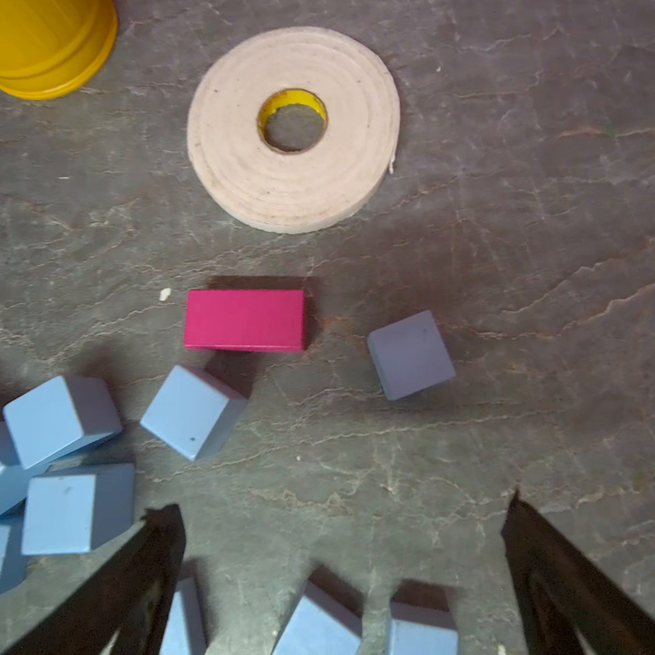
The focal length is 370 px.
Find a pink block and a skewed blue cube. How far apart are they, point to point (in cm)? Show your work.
Pink block: at (253, 321), depth ≈ 18.5 cm
Skewed blue cube: at (60, 417), depth ≈ 16.6 cm
Offset in the image plane ≈ 9.2 cm
Depth offset = 18.5 - 16.6 = 1.9 cm
Straight-line distance = √(offset in the image plane² + depth offset²) = √(9.2² + 1.9²) = 9.4 cm
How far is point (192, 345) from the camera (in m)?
0.184
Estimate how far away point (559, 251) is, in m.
0.201
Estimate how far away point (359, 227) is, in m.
0.209
